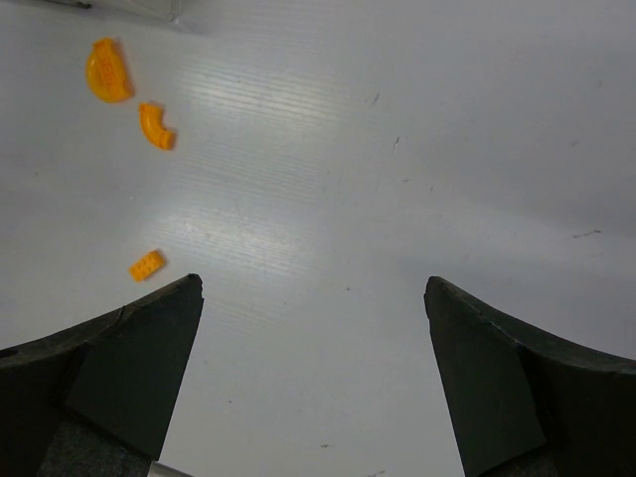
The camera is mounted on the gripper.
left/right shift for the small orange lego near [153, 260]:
0.15 m left
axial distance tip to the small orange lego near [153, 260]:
0.13 m
